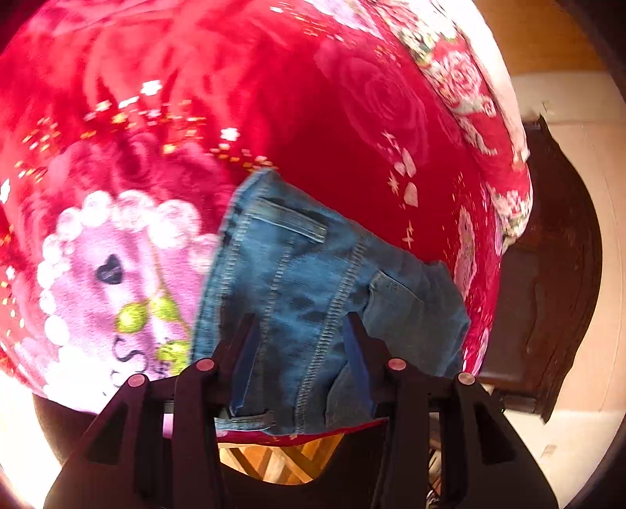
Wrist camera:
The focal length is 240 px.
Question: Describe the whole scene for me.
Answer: A folded piece of blue denim clothing lies on a bright red bed cover with flowers and small gold and white specks. The dark jaws of a gripper reach in from the bottom of the view. A dark, curved wooden board stands against a pale wall on the right.

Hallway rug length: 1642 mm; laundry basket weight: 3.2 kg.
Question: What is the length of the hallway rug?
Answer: 1642 mm

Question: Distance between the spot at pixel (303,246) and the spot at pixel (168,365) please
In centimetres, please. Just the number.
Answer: 12.0

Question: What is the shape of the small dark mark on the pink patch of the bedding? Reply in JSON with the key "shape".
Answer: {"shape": "heart"}

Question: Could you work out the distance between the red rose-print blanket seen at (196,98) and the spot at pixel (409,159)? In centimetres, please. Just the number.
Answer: 28.3

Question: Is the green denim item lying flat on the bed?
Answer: The denim item on the bed is blue, not green.

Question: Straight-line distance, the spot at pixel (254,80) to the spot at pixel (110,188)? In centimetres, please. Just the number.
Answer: 13.9

